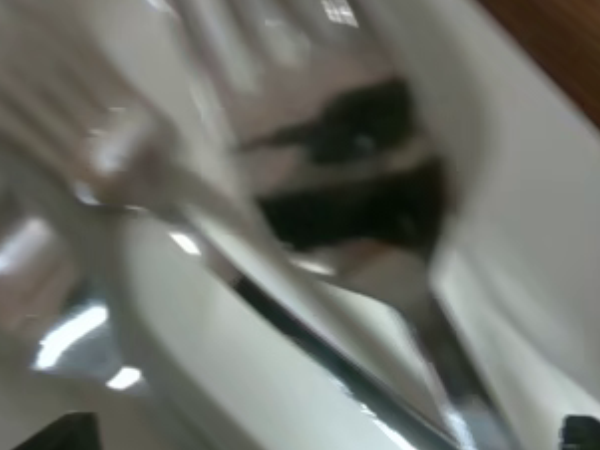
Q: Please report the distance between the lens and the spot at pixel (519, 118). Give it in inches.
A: 3.6 inches
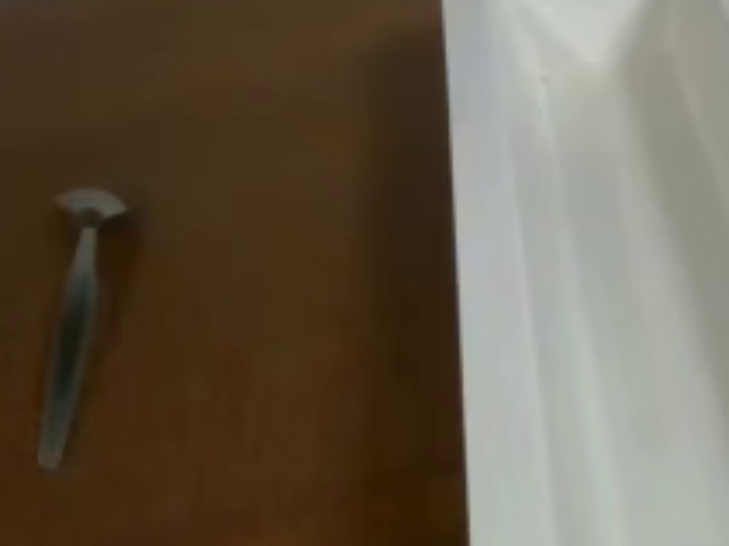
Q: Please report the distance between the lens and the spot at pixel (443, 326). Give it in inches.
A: 13.4 inches
